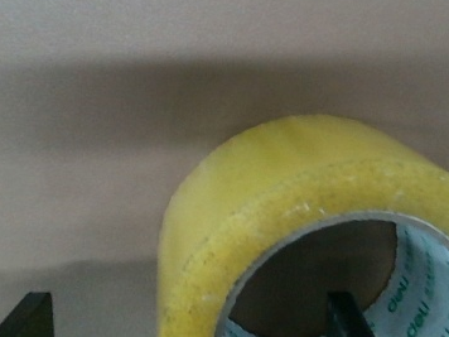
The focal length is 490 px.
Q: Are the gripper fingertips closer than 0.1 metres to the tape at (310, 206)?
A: Yes.
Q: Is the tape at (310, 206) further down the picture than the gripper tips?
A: No.
